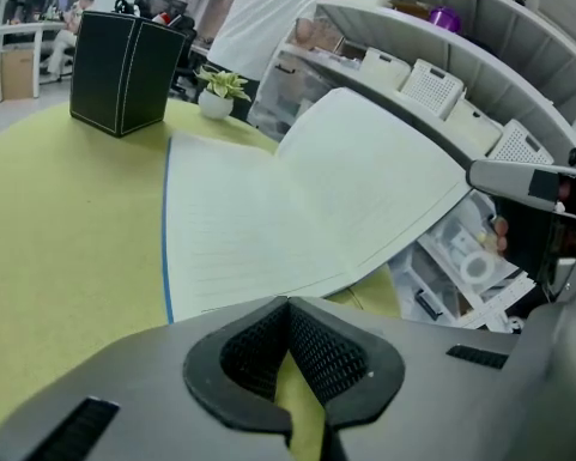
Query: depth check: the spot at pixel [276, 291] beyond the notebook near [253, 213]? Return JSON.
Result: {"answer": false}
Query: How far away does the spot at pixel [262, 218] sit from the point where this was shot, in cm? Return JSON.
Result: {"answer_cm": 16.0}
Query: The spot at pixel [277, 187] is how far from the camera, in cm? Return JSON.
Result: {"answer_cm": 20.4}
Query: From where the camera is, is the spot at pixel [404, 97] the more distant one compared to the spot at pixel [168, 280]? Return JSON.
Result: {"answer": true}
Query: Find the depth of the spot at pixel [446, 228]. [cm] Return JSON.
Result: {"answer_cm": 63.7}
